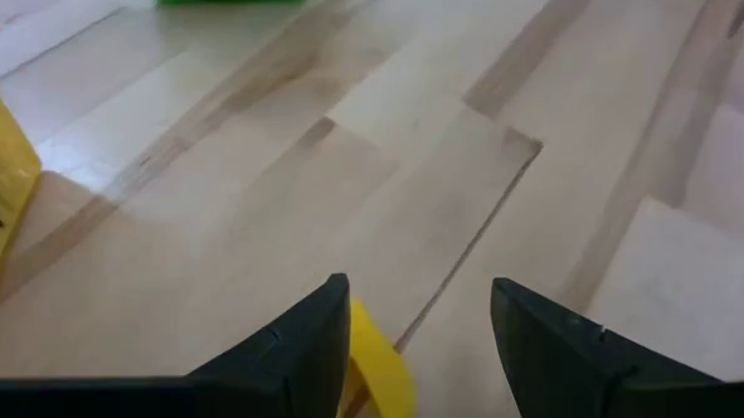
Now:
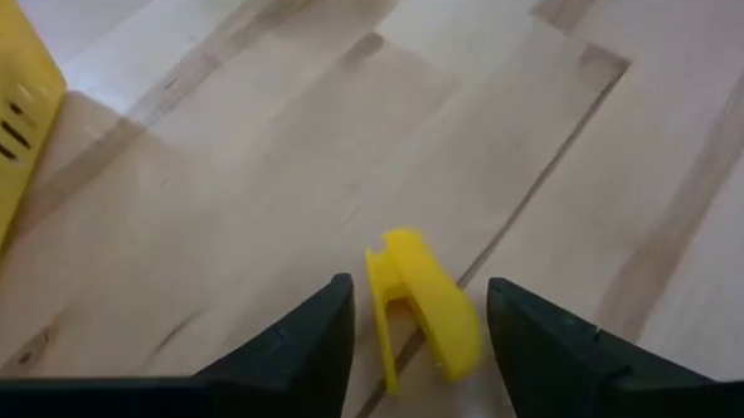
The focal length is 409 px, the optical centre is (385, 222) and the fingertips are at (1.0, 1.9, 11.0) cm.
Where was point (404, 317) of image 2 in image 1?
[352, 376]
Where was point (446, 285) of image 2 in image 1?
[385, 347]
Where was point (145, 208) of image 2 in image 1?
[117, 278]
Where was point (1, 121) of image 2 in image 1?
out of view
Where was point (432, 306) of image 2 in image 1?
[371, 367]
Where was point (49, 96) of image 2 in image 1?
[26, 178]
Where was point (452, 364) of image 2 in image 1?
out of view
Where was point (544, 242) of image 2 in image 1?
[471, 304]
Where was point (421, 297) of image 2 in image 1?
[363, 359]
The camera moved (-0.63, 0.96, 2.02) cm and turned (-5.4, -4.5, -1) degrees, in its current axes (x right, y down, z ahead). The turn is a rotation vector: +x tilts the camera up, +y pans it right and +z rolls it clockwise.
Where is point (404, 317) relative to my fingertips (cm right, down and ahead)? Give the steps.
Match in image 1: (352, 376)
Lens distortion: small
With the camera's turn undone = (352, 376) rotated by (5.4, 4.5, 1) degrees = (382, 333)
Shift in x = 382 - 404 = -22 px
Pixels from centre = 382 - 385 = -3 px
Depth = (focal length × move right - pixels from centre × move ahead) / shift = (409 × (-0.63) - (-3) × 2.02) / (-22) = (-257.67 - (-6.06)) / (-22) = -251.61 / (-22) = 11.4 cm
Right of the camera = (x - centre x) × depth / focal length = (404 - 385) × 11.4 / 409 = 0.5 cm
Down from the camera = (y - centre y) × depth / focal length = (317 - 222) × 11.4 / 409 = 2.6 cm
Offset = (right, down, depth) - fingertips = (0.5, 2.6, 11.4) - (1.0, 1.9, 11.0) = (-0.5, 0.7, 0.4) cm
Between the fingers? yes
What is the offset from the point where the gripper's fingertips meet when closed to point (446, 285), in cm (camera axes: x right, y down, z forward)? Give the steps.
Match in image 1: (385, 347)
Lens distortion: small
With the camera's turn undone = (385, 347) rotated by (5.4, 4.5, 1) degrees = (415, 306)
Shift in x = 415 - 446 = -31 px
Pixels from centre = 415 - 385 = 30 px
Depth = (focal length × move right - pixels from centre × move ahead) / shift = (409 × (-0.63) - 30 × 2.02) / (-31) = (-257.67 - 60.6) / (-31) = -318.27 / (-31) = 10.3 cm
Right of the camera = (x - centre x) × depth / focal length = (446 - 385) × 10.3 / 409 = 1.5 cm
Down from the camera = (y - centre y) × depth / focal length = (285 - 222) × 10.3 / 409 = 1.6 cm
Offset = (right, down, depth) - fingertips = (1.5, 1.6, 10.3) - (1.0, 1.9, 11.0) = (0.5, -0.3, -0.7) cm
Between the fingers? yes
